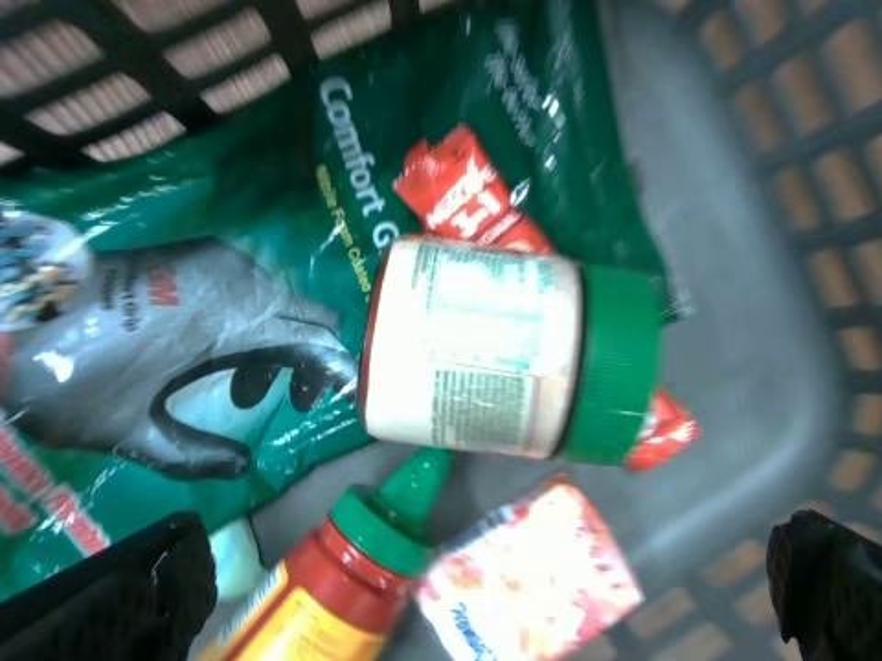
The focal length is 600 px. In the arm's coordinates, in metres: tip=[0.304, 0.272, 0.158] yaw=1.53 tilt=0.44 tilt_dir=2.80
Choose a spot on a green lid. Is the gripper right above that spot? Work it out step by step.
Green lid: pixel (379, 520)
Going straight down, the gripper lands at: (459, 435)
Offset right in the image ≈ -0.025 m
Offset up in the image ≈ -0.035 m
Image right, in the arm's axes = (cos(yaw), sin(yaw)) = (cos(1.53), sin(1.53)) = (0.041, 0.999)
Image up, in the arm's axes = (-sin(yaw), cos(yaw)) = (-0.999, 0.041)
Move = offset right * image right + offset up * image up = -0.025 * (0.041, 0.999) + (-0.035) * (-0.999, 0.041) = (0.034, -0.026) m
Goal = tip + move = (0.304, 0.272) + (0.034, -0.026) = (0.338, 0.246) m
Distance to move = sqrt(0.034^2 + (-0.026)^2) = 0.043 m
Lined up (within 0.02 m)? 0.043 >= 0.02, so no
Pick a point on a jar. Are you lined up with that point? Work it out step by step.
Jar: pixel (509, 357)
Going straight down, the gripper lands at: (459, 435)
Offset right in the image ≈ 0.013 m
Offset up in the image ≈ 0.024 m
Image right, in the arm's axes = (cos(yaw), sin(yaw)) = (cos(1.53), sin(1.53)) = (0.041, 0.999)
Image up, in the arm's axes = (-sin(yaw), cos(yaw)) = (-0.999, 0.041)
Move = offset right * image right + offset up * image up = 0.013 * (0.041, 0.999) + 0.024 * (-0.999, 0.041) = (-0.023, 0.014) m
Goal = tip + move = (0.304, 0.272) + (-0.023, 0.014) = (0.281, 0.286) m
Distance to move = sqrt((-0.023)^2 + 0.014^2) = 0.027 m
Lined up (within 0.02 m)? 0.027 >= 0.02, so no
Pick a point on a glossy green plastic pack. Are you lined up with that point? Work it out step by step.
Glossy green plastic pack: pixel (142, 287)
Going straight down, the gripper lands at: (459, 435)
Offset right in the image ≈ -0.092 m
Offset up in the image ≈ 0.042 m
Image right, in the arm's axes = (cos(yaw), sin(yaw)) = (cos(1.53), sin(1.53)) = (0.041, 0.999)
Image up, in the arm's axes = (-sin(yaw), cos(yaw)) = (-0.999, 0.041)
Move = offset right * image right + offset up * image up = -0.092 * (0.041, 0.999) + 0.042 * (-0.999, 0.041) = (-0.046, -0.090) m
Goal = tip + move = (0.304, 0.272) + (-0.046, -0.090) = (0.258, 0.182) m
Distance to move = sqrt((-0.046)^2 + (-0.090)^2) = 0.101 m
Lined up (within 0.02 m)? 0.101 >= 0.02, so no
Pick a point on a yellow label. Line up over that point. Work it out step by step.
Yellow label: pixel (305, 634)
Going straight down, the gripper lands at: (459, 435)
Offset right in the image ≈ -0.047 m
Offset up in the image ≈ -0.069 m
Image right, in the arm's axes = (cos(yaw), sin(yaw)) = (cos(1.53), sin(1.53)) = (0.041, 0.999)
Image up, in the arm's axes = (-sin(yaw), cos(yaw)) = (-0.999, 0.041)
Move = offset right * image right + offset up * image up = -0.047 * (0.041, 0.999) + (-0.069) * (-0.999, 0.041) = (0.067, -0.050) m
Goal = tip + move = (0.304, 0.272) + (0.067, -0.050) = (0.371, 0.222) m
Distance to move = sqrt(0.067^2 + (-0.050)^2) = 0.084 m
Lined up to begin with (within 0.02 m)? 0.084 >= 0.02, so no
